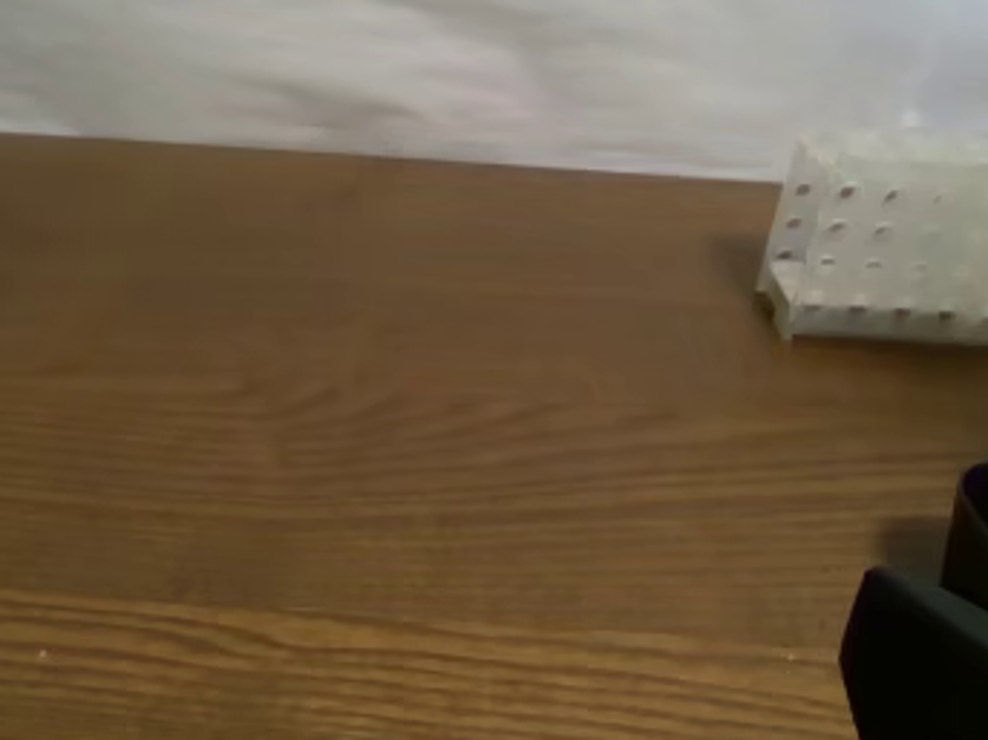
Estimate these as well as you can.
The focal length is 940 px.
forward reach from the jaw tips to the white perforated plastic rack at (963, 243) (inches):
13.7
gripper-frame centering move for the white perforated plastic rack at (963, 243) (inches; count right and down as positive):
(10.0, 4.2)
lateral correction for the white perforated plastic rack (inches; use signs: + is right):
10.0
